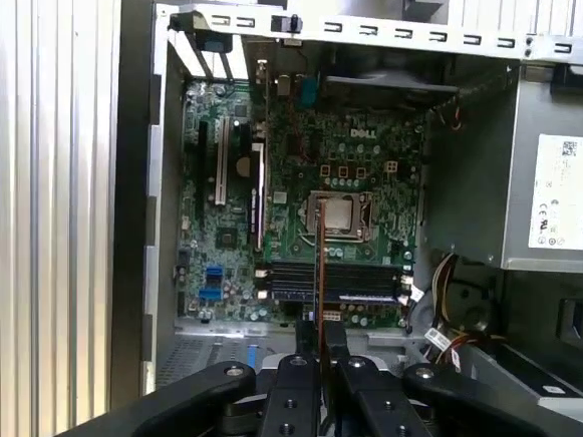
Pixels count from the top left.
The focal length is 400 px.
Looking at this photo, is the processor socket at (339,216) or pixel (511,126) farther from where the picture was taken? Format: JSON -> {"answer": "processor socket at (339,216)"}
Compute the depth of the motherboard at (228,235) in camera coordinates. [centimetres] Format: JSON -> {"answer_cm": 40.4}
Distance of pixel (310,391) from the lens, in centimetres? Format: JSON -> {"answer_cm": 9.9}
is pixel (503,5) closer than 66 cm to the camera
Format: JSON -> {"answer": true}
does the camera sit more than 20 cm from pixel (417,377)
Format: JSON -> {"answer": false}
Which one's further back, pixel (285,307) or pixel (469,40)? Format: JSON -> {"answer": "pixel (285,307)"}
